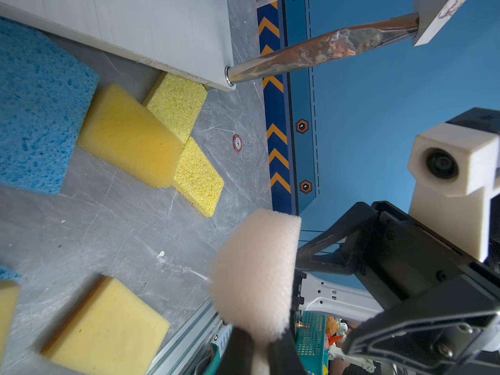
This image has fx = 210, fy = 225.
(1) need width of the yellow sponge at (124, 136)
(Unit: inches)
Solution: 2.8
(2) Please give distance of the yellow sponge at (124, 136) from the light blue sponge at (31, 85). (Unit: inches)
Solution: 3.0
